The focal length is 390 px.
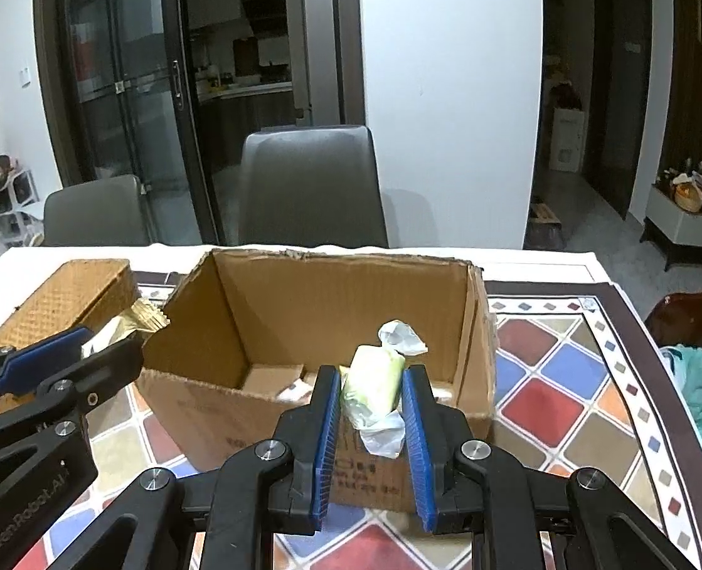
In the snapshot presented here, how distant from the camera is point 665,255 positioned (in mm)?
1782

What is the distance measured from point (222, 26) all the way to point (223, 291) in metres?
3.74

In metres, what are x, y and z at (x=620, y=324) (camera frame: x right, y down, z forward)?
(0.353, 0.055, 0.419)

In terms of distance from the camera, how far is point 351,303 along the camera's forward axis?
13.16 inches

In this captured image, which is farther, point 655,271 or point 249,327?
point 655,271

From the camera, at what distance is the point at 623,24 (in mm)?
1826

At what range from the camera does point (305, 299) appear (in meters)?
0.34

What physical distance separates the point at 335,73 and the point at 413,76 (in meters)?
0.31

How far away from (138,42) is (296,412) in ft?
5.89

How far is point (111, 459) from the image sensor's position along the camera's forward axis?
31.5 cm

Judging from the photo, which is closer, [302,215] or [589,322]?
[589,322]

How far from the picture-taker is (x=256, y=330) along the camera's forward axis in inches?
14.99

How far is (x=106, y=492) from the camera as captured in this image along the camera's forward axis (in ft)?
0.92

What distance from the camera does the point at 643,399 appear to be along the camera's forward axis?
1.040 ft

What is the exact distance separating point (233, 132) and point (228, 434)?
3524 millimetres

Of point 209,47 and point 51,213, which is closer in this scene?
point 51,213

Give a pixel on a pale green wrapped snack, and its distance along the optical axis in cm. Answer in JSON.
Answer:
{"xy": [375, 384], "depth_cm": 12.0}

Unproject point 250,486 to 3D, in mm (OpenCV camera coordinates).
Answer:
(-21, 41, 69)
